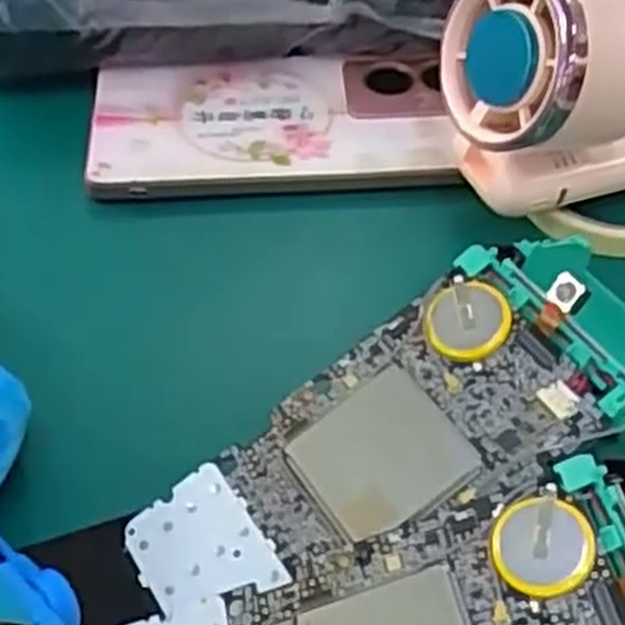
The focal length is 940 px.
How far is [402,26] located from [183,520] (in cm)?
22.3

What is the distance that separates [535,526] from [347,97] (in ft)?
0.731

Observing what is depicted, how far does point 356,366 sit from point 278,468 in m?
0.037

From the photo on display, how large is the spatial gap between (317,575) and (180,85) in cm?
22.9

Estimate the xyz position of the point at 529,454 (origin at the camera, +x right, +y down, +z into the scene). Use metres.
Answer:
(0.057, 0.037, 0.242)

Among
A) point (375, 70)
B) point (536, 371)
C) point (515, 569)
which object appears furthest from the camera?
point (375, 70)

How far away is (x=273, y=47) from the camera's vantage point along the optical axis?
39.4cm

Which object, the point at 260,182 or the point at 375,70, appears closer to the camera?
the point at 260,182

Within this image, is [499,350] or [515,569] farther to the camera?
[499,350]

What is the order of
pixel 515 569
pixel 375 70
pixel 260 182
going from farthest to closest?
pixel 375 70 > pixel 260 182 > pixel 515 569

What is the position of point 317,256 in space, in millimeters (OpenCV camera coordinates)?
(3, -23, 384)

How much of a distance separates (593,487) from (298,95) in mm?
224

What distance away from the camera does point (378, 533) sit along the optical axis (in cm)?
24.0

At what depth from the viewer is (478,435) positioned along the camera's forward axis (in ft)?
0.819

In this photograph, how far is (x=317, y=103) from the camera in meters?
0.388

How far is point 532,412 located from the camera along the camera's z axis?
0.812ft

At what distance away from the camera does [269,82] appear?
394mm

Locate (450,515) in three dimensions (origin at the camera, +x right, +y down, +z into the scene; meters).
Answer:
(0.035, 0.052, 0.236)

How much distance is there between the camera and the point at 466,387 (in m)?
0.257

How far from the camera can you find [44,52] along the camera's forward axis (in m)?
0.387

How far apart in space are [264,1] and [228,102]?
0.043 meters

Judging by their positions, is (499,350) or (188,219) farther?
(188,219)

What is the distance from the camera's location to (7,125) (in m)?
0.396
